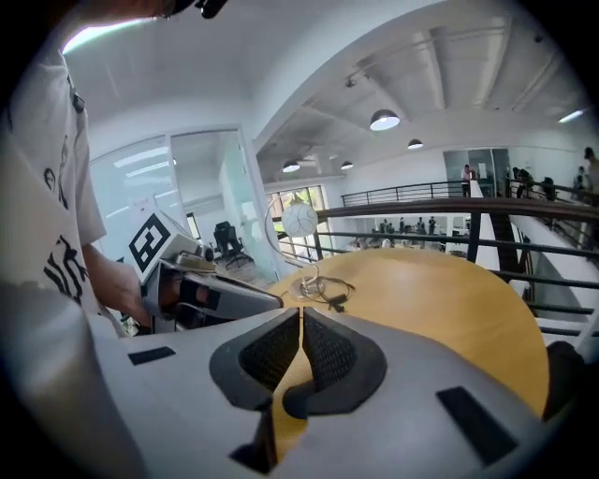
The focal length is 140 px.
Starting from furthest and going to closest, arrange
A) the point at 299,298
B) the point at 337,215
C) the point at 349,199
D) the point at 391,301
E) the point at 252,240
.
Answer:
1. the point at 349,199
2. the point at 252,240
3. the point at 337,215
4. the point at 299,298
5. the point at 391,301

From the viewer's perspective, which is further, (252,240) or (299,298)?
(252,240)

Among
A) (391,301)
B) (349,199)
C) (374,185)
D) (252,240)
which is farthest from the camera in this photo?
(349,199)

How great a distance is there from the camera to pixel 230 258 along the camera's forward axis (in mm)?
3534

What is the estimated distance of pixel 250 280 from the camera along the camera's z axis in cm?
261.9

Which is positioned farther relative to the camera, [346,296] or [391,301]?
[346,296]

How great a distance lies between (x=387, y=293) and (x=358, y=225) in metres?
6.24

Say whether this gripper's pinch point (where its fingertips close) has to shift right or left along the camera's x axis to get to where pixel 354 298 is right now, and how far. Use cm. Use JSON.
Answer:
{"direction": "right", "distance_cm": 19.8}

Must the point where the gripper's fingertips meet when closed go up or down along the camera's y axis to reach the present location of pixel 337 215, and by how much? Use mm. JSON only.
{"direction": "up", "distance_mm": 267}

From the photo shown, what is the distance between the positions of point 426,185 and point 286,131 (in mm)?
5247

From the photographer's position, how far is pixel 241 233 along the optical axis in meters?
3.39

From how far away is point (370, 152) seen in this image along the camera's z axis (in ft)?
15.53

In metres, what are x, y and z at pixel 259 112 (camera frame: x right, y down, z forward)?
(-0.524, -1.632, 1.418)

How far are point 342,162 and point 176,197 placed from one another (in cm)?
596.5

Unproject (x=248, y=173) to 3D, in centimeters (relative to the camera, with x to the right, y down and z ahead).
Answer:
(-69.2, -88.3, 172.0)

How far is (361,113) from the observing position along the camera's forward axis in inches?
121.39

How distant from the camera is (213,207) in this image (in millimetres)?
3752

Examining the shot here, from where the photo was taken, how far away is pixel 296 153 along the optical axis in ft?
14.99

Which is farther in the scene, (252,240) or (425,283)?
(252,240)

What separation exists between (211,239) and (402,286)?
4530mm

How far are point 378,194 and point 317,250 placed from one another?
17.695 feet

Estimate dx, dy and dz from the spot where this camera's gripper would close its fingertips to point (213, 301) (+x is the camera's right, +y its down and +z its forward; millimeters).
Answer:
(-70, 2, 2)

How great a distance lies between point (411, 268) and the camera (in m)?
0.52

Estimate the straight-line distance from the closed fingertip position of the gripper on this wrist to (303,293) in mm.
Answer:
470

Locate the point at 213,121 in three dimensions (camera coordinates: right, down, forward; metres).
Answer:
(-1.111, -1.524, 1.327)

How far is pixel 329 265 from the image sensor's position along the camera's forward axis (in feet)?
2.48

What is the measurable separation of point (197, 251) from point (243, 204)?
2323 millimetres
